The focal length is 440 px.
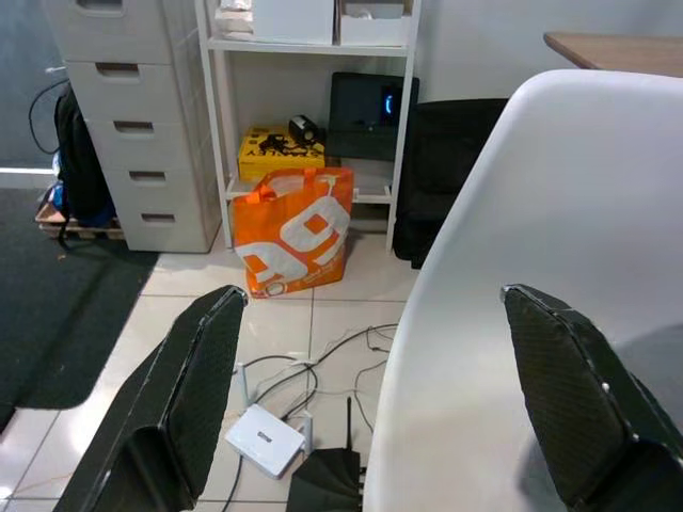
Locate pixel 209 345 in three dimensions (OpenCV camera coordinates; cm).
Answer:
(-2.6, 1.7, 8.5)

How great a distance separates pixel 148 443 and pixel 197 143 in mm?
1232

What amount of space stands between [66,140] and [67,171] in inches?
3.61

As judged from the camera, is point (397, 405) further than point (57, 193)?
No

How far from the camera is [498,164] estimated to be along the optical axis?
52.4cm

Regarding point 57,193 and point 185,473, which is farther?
point 57,193

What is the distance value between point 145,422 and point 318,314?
113.1 centimetres

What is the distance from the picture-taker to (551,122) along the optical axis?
0.51 meters

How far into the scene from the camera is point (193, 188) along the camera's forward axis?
3.957 ft

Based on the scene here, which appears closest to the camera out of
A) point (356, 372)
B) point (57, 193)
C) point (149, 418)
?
point (149, 418)

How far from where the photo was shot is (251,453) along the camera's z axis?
34.92 inches

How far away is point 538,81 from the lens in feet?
1.64

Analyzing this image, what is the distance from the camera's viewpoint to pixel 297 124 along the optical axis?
129.6 cm

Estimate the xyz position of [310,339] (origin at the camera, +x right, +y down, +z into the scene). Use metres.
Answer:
(-0.088, 0.215, 1.123)

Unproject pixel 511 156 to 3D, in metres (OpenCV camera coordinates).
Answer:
(0.199, -0.119, 0.520)

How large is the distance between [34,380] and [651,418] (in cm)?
123.7

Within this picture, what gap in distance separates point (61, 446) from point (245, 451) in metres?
0.39

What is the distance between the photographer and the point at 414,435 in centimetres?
53.6

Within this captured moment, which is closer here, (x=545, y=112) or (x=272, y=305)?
(x=545, y=112)

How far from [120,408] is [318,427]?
95.4 cm

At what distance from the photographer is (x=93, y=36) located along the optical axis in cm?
94.8

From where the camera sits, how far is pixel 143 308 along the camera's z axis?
3.874ft

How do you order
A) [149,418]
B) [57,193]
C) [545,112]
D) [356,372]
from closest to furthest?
[149,418]
[545,112]
[356,372]
[57,193]
